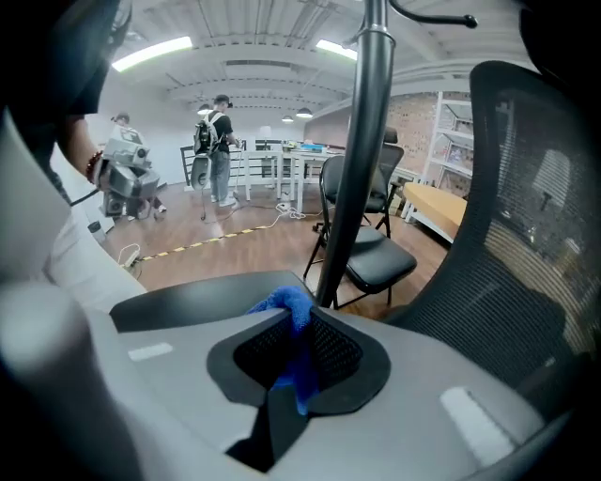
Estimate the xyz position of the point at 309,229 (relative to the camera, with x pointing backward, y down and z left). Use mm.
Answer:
(-1544, -116, -64)

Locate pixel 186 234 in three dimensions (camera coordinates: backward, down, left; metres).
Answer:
(-1.280, -0.064, 1.273)

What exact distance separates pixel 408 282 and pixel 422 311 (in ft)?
3.817

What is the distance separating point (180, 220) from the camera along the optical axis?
149.4cm

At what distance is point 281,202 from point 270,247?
1079mm

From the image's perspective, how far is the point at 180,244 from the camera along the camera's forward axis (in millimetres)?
1140

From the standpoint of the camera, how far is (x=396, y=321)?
161 millimetres

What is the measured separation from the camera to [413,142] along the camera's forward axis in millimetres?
1900

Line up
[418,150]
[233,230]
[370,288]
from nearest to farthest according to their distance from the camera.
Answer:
[370,288]
[233,230]
[418,150]

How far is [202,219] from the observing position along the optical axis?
61.03 inches

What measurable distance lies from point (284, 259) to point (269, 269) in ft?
0.487

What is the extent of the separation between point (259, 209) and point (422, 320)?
1976 mm

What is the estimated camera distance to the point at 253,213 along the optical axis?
175.2 cm

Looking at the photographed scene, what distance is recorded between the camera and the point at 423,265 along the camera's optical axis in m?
1.185

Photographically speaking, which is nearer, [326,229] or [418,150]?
[326,229]

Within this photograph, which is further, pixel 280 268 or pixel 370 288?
pixel 280 268

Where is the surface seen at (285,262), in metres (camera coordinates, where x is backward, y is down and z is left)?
(-1.117, 0.179, 0.149)

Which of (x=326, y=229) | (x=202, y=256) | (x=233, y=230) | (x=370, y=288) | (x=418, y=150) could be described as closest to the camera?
(x=370, y=288)

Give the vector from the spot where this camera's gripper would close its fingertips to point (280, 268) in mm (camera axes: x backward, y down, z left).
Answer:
(-956, 161, 171)

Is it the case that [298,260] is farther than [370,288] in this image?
Yes

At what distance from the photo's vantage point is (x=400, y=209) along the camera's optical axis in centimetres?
218.8

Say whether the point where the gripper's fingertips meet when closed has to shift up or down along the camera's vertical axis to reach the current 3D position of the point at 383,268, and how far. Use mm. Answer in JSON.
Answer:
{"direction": "down", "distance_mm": 65}

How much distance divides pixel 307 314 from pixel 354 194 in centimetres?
17.3

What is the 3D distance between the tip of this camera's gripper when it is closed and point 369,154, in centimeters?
20.3

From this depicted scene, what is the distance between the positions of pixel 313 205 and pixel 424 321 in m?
2.097

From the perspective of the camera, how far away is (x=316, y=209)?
79.25 inches

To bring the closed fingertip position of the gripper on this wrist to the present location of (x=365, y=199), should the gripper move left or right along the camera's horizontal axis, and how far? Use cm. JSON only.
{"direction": "right", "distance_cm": 10.1}
